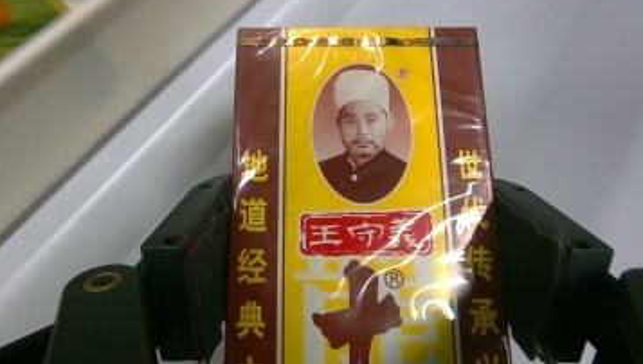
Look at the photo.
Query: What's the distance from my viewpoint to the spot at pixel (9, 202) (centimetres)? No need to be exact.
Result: Approx. 10 centimetres.
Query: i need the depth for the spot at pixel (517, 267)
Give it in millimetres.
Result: Approx. 73 millimetres.
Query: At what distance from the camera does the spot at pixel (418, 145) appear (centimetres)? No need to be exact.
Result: Approx. 8 centimetres.
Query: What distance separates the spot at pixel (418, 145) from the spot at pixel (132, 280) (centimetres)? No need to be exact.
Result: Approx. 6 centimetres.
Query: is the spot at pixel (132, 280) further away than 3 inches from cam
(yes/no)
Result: No.
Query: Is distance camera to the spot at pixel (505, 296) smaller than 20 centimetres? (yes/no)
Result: Yes.
